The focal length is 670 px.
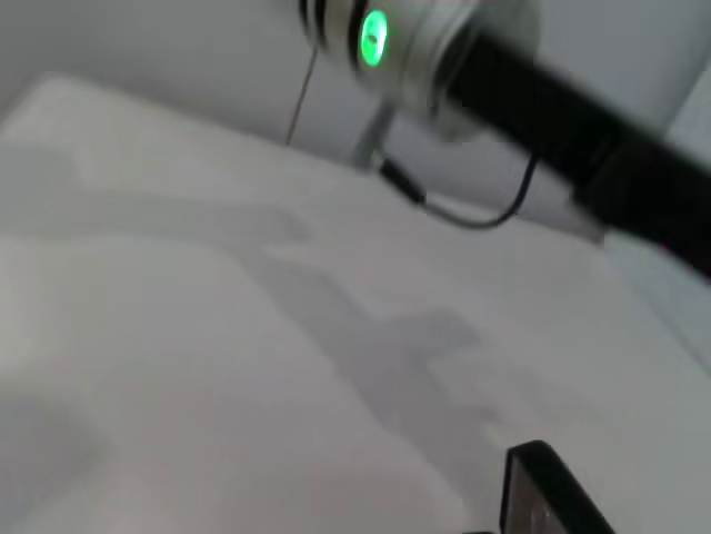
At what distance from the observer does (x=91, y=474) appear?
265mm

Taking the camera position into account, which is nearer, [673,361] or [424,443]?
[424,443]

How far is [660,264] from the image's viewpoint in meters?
0.618

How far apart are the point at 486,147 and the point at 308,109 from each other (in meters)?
0.180

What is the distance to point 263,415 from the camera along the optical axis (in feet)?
1.068

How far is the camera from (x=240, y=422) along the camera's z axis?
316 millimetres

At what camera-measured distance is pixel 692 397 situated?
51.2 cm

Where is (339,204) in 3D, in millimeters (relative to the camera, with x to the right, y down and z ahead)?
(-19, -52, 543)

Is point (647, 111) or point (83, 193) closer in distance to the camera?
point (83, 193)

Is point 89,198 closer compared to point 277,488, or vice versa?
point 277,488

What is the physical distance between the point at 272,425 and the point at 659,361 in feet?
1.155

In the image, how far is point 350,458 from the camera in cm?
32.6

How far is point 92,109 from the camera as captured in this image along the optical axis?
524 millimetres

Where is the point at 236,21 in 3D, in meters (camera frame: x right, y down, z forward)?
(-0.109, -0.212, 0.582)

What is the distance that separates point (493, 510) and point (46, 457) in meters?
0.207

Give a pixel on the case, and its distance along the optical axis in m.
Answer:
[541,488], 0.250 m

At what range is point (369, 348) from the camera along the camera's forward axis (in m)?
0.402

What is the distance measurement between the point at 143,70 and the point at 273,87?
0.114 m
